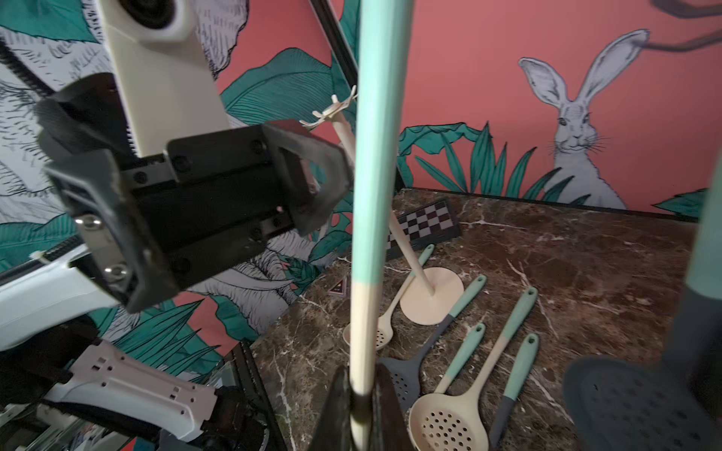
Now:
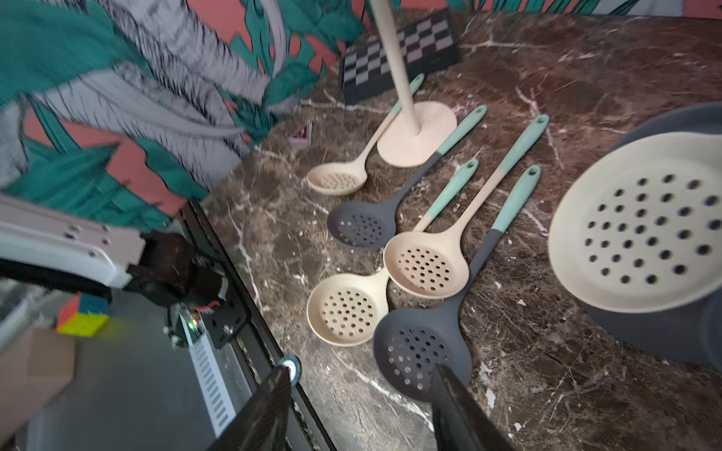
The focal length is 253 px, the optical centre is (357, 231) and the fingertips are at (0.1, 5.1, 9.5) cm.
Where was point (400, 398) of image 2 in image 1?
out of view
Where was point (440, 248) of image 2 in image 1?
[461, 412]
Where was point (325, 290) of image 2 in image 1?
out of view
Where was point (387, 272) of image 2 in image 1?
[413, 439]
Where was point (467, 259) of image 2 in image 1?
[486, 427]
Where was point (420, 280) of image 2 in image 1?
[444, 449]
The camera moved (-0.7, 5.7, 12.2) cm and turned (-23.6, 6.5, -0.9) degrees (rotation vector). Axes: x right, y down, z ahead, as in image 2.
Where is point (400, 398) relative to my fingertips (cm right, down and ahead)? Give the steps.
Match in image 1: out of view, so can't triangulate
Depth by eye ≈ 28.4 cm
Right of the camera ≈ 4.9 cm
Down from the camera ≈ 17.5 cm
From the fingertips = (right, down, depth) - fingertips = (4.9, 17.5, 28.4) - (0.1, 5.1, 9.5) = (4.8, 12.4, 18.9) cm
Is that point where the fingertips would close? no
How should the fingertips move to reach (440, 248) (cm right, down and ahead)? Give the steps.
Match in image 1: (461, 412)
Lens distortion: small, but non-square pixels can throw off triangulation
Depth by eye ≈ 33.5 cm
Right of the camera ≈ 11.0 cm
Down from the camera ≈ 2.1 cm
From the fingertips = (right, down, depth) - fingertips = (11.0, 2.1, 33.5) - (0.1, 5.1, 9.5) = (10.9, -3.0, 24.0) cm
Is that point where the fingertips would close? no
